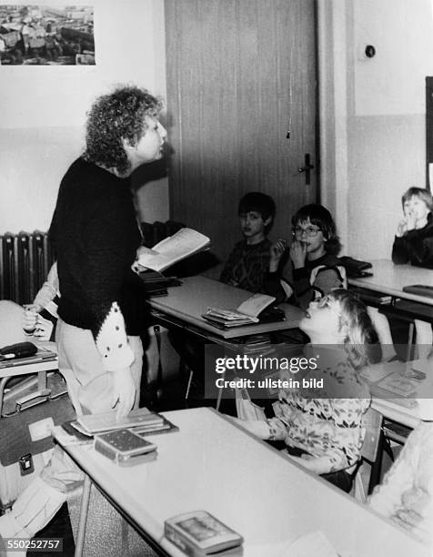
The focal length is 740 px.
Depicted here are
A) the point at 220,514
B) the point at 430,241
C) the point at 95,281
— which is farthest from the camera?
the point at 430,241

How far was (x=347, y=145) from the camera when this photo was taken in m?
4.90

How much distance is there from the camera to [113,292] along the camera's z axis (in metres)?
2.05

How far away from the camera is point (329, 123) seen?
16.4ft

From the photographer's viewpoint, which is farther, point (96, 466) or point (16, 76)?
point (16, 76)

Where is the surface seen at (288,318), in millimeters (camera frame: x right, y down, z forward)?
(290, 159, 2977)

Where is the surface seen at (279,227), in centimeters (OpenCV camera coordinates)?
(44, -35, 511)

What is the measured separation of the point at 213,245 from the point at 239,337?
2453 millimetres

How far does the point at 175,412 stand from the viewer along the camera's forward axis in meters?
1.93

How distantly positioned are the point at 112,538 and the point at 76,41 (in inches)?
143

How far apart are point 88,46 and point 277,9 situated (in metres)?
1.29

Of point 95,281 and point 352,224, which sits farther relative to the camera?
point 352,224

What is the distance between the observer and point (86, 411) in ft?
7.58

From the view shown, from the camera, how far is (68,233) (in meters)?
2.09

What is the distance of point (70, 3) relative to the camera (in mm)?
4559

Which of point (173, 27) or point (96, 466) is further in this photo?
point (173, 27)

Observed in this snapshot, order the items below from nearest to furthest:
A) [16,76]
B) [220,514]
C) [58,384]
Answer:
[220,514]
[58,384]
[16,76]

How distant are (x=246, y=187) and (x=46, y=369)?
9.44ft

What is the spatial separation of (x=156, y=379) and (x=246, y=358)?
844mm

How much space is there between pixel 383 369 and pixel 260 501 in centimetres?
100

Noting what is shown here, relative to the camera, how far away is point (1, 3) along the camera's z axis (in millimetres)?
4332

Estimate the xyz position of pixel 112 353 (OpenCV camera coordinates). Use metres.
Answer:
(-0.29, 0.21, 2.07)

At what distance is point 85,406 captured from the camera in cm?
228
